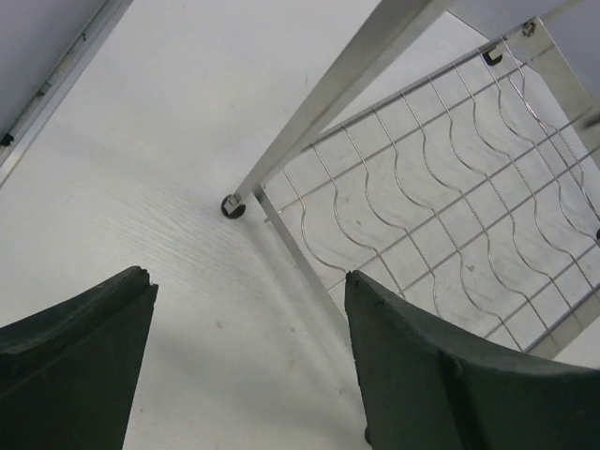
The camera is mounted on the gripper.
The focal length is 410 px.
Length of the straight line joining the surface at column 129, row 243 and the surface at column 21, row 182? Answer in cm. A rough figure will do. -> They're about 11 centimeters apart.
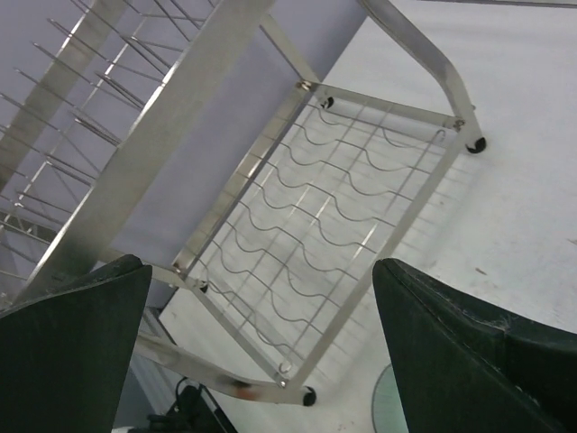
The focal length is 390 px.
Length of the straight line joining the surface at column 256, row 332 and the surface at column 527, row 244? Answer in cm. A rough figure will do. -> They're about 36 centimeters apart.
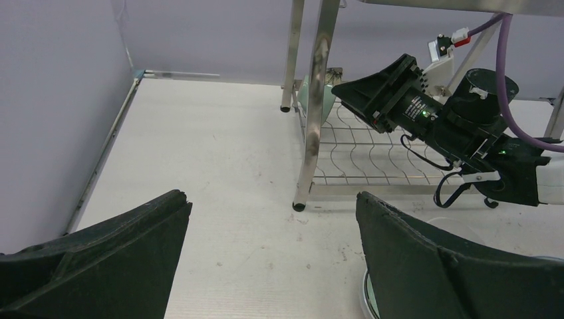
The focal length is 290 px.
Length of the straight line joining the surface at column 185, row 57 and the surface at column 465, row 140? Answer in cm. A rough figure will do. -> They're about 63 centimeters apart.
